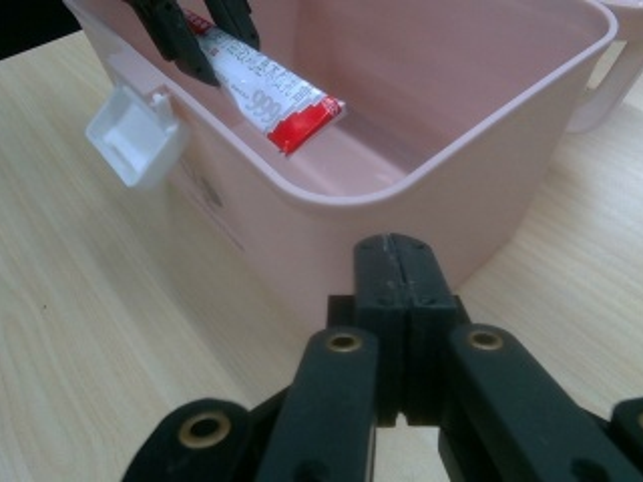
<question>Give me the depth of the spot at pixel 296,211. In millimetres, please.</question>
<answer>127</answer>
<question>For this image, determine the depth of the spot at pixel 441,111. In millimetres, please.</question>
<answer>274</answer>
<question>Could you estimate how far the spot at pixel 89,338 is from the camera (millimetres)?</question>
<answer>244</answer>
<question>Is the spot at pixel 408,143 nearer than 200 mm to the camera or not?</question>
<answer>No</answer>
<question>Along the viewing direction, how far away is the spot at pixel 336,43 (millimetres)?</question>
<answer>316</answer>
<question>I need to know if the spot at pixel 445,79 is closer than 300 mm to the camera.</question>
<answer>Yes</answer>
